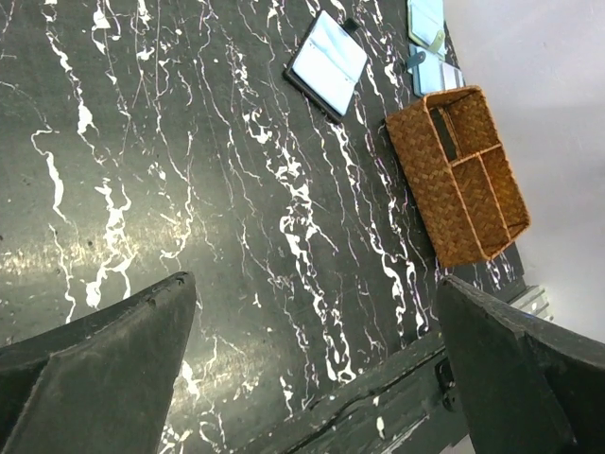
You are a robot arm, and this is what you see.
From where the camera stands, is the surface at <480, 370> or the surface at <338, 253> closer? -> surface at <480, 370>
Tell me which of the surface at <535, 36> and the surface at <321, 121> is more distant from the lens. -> surface at <535, 36>
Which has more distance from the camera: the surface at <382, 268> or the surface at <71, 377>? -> surface at <382, 268>
